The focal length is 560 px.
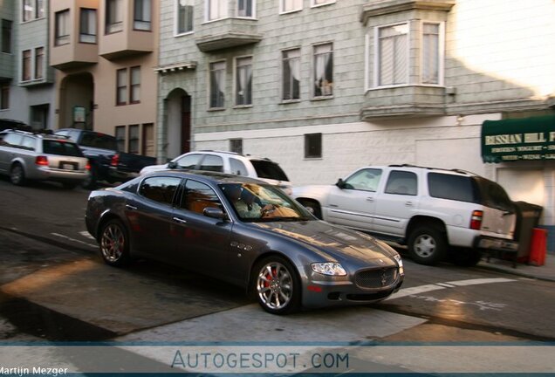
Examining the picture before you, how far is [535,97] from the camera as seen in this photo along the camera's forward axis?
15.5m

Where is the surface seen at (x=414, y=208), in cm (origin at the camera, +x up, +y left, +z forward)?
(-39, -271, 1106)

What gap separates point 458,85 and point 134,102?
53.9 feet

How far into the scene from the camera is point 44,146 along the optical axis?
1689cm

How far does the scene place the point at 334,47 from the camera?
787 inches

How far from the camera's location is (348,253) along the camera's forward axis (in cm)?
621

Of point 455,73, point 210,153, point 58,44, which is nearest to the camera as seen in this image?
point 210,153

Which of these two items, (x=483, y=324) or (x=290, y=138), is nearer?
(x=483, y=324)

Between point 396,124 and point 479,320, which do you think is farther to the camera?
point 396,124

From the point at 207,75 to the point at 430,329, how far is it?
19820 mm

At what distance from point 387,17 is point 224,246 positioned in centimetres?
1369

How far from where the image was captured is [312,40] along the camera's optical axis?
20.7 meters

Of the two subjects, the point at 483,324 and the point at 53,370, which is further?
the point at 483,324

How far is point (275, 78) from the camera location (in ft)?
71.6

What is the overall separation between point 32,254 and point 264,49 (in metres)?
15.3

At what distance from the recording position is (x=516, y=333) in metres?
6.17

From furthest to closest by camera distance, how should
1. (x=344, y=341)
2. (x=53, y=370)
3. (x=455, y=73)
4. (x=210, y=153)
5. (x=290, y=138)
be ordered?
(x=290, y=138), (x=455, y=73), (x=210, y=153), (x=344, y=341), (x=53, y=370)

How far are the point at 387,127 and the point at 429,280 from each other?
999cm

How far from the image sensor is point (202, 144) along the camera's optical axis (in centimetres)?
2448

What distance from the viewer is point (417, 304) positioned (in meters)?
7.23

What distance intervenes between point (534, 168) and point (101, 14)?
21863mm

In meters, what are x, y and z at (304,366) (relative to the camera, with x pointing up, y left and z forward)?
(-1.51, -0.23, 4.73)

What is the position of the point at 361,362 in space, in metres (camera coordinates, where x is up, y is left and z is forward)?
(-1.51, -0.73, 4.86)
